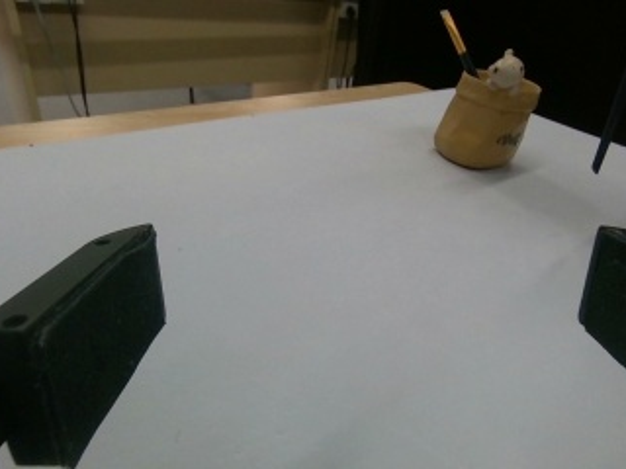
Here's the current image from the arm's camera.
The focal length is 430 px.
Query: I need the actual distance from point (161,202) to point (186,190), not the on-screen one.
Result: 23 mm.
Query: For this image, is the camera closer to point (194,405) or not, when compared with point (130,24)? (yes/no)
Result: Yes.
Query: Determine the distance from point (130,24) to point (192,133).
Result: 1264 mm.
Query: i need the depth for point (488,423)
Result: 178 mm.
